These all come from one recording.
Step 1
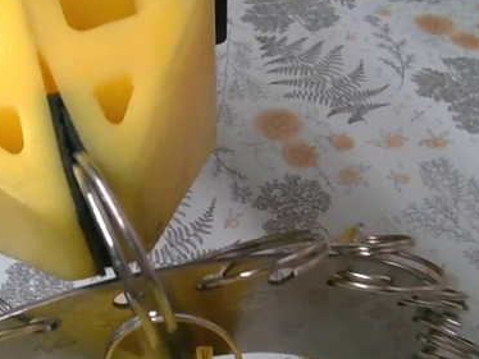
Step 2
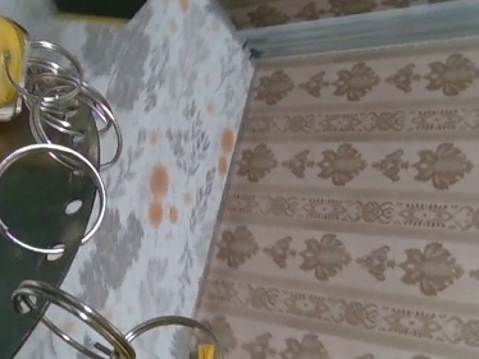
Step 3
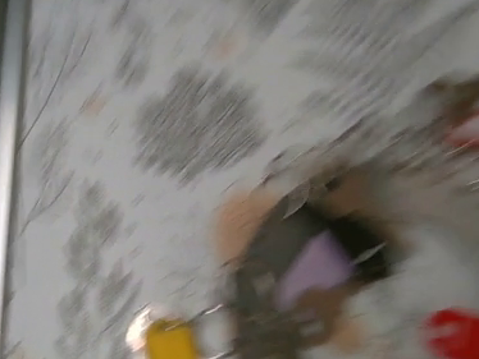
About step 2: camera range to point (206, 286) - 0.75 m
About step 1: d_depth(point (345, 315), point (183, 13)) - 0.03 m
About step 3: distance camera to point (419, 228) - 0.23 m
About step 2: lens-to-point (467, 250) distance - 0.64 m
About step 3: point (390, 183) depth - 0.24 m
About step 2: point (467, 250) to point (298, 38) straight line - 0.43 m
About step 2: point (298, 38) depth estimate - 0.85 m
